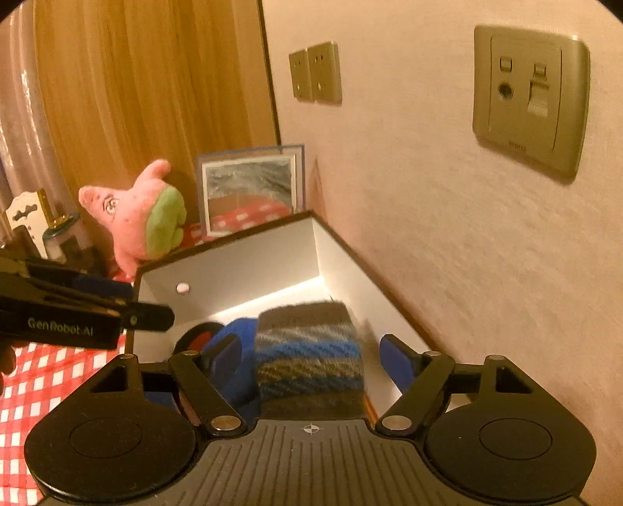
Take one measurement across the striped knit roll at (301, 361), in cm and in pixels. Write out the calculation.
Actual size ≈ 9.1 cm
Edge pixels: (256, 365), (361, 358)
Apparent size = √((361 − 256)² + (365 − 358)²) = 105 px
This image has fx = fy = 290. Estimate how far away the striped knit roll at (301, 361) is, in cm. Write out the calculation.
Distance = focal length × actual size / apparent size = 290 × 9.1 / 105 = 25.1 cm
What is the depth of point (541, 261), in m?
0.151
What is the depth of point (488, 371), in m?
0.074
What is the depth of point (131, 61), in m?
0.384
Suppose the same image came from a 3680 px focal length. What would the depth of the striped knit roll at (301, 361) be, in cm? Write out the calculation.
Distance = focal length × actual size / apparent size = 3680 × 9.1 / 105 = 318.9 cm
